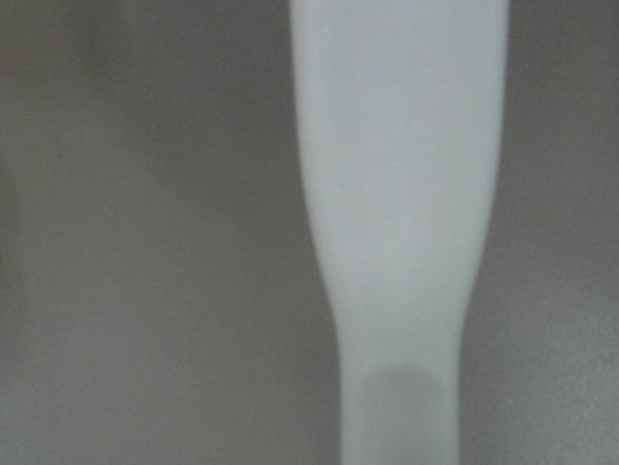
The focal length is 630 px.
Estimate the distance from the camera to the spot at pixel <50, 434>. Answer in a sentence.
The distance from the camera to the spot at pixel <50, 434> is 31.7 cm.

Which is closer to the camera if you compare the spot at pixel <312, 202> and the spot at pixel <505, 292>? Answer in a sentence.
Between the spot at pixel <312, 202> and the spot at pixel <505, 292>, the one closer to the camera is the spot at pixel <312, 202>.

Distance of the spot at pixel <599, 284> relative to the spot at pixel <290, 96>? Answer in a sentence.
Measured in 3D, the distance from the spot at pixel <290, 96> to the spot at pixel <599, 284> is 13.8 cm.

What's the depth of the spot at pixel <52, 250> in this frame? Answer in a sentence.
The distance from the camera to the spot at pixel <52, 250> is 27.9 cm.

What is the distance between the camera and the spot at pixel <290, 96>? Answer in a sentence.
The distance between the lens and the spot at pixel <290, 96> is 23.4 cm.

How far apart are the spot at pixel <50, 434> and the spot at pixel <52, 250> in real space, point to point? Answer in a sentence.
The segment joining the spot at pixel <50, 434> and the spot at pixel <52, 250> has a length of 10.3 cm.

Quick one: depth of the spot at pixel <595, 258>? Answer in a sentence.
Measured from the camera, the spot at pixel <595, 258> is 23.4 cm away.

Estimate the distance from the camera to the spot at pixel <599, 284>. Answer in a sentence.
The spot at pixel <599, 284> is at a depth of 23.7 cm.

